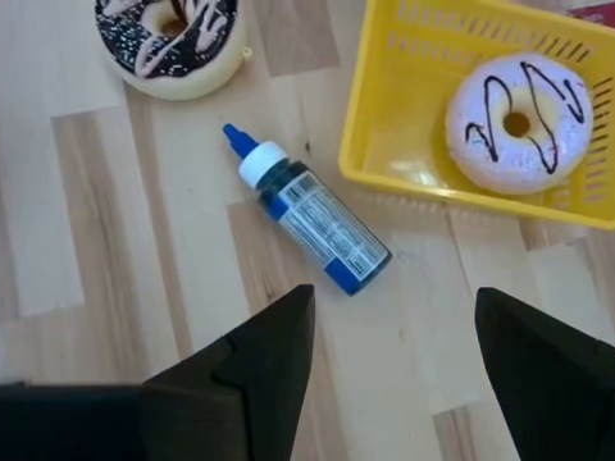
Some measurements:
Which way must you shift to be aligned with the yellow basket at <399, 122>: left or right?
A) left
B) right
B
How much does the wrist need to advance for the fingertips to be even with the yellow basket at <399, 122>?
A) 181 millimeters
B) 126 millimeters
A
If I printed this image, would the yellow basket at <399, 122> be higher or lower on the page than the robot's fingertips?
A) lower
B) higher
B
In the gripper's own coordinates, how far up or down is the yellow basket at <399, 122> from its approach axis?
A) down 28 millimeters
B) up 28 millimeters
B
